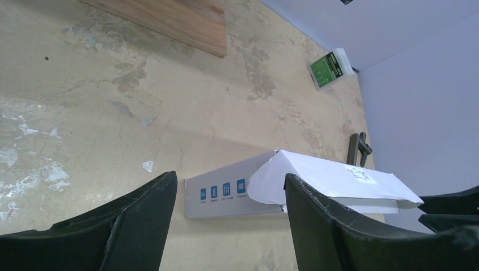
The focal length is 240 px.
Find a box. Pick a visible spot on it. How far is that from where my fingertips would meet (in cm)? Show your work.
Where the fingertips would meet: at (230, 177), depth ≈ 14.8 cm
Box: at (238, 190), depth ≈ 28.3 cm
Ahead = object depth - fingertip depth = 28.3 - 14.8 = 13.5 cm
Right of the fingertips ≈ 0.3 cm
Down from the fingertips ≈ 3.7 cm
Total distance = √(ahead² + right² + down²) = √(13.5² + 0.3² + 3.7²) = 14.0 cm
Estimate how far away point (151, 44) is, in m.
0.426
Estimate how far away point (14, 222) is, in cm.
25.9
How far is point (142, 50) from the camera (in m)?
0.411
